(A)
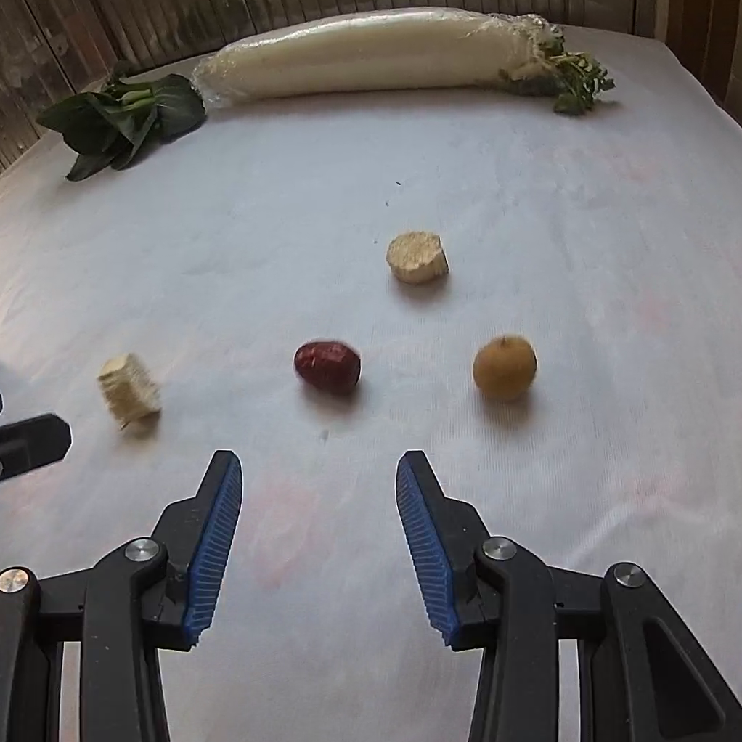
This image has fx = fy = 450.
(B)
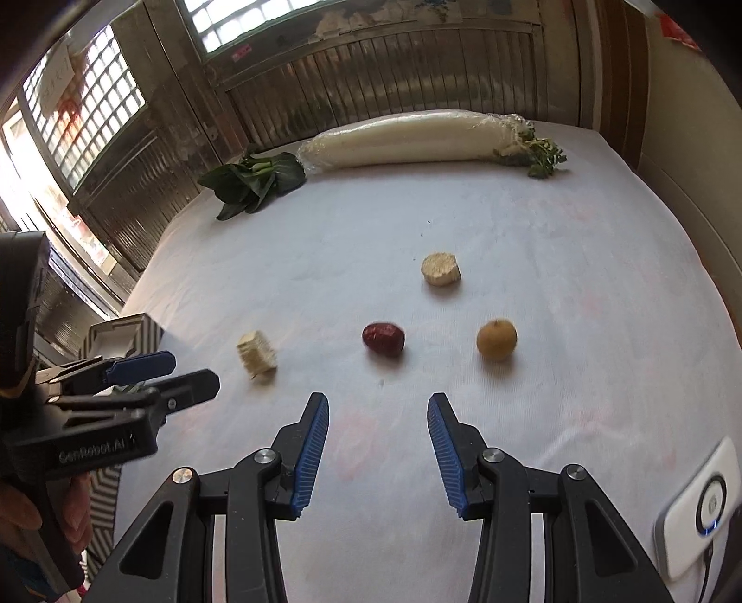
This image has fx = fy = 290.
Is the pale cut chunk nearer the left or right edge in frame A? Left
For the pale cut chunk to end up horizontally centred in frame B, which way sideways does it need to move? Right
